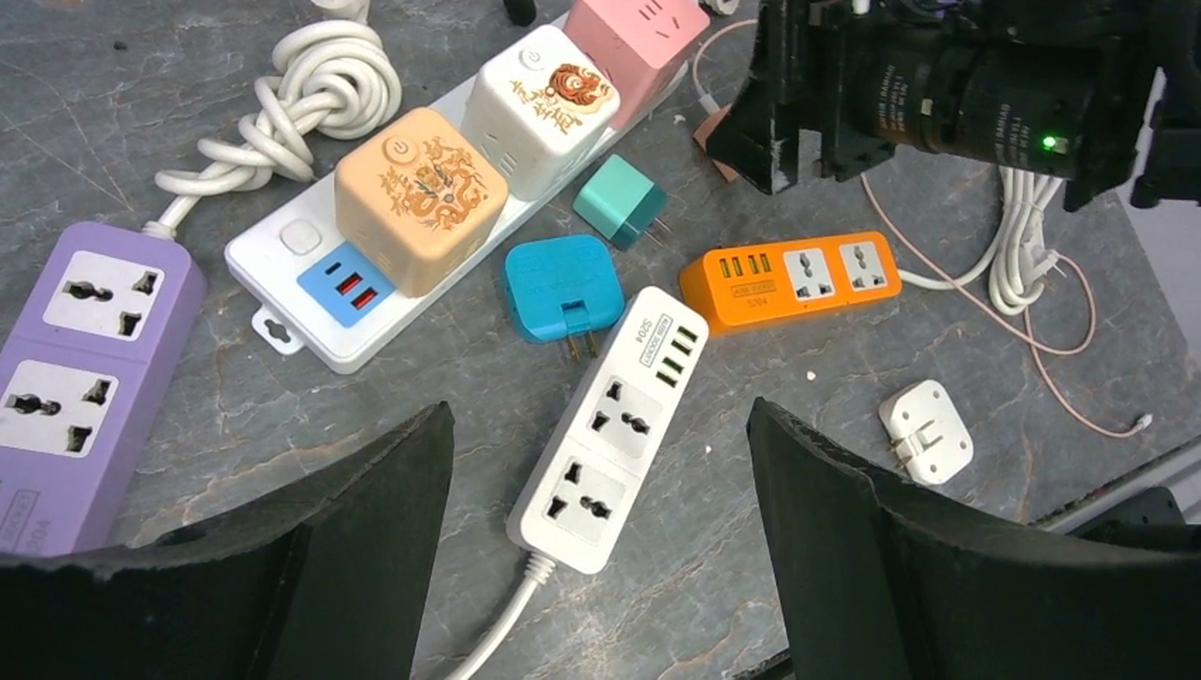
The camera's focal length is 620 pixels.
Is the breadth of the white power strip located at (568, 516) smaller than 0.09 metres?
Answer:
yes
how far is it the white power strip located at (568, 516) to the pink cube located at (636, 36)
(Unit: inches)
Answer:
My estimate is 9.9 inches.
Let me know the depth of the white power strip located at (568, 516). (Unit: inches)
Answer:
Maybe 11.9 inches.
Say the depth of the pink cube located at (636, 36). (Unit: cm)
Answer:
Around 32.4 centimetres.
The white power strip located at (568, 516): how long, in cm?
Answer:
Around 15.6 centimetres long.
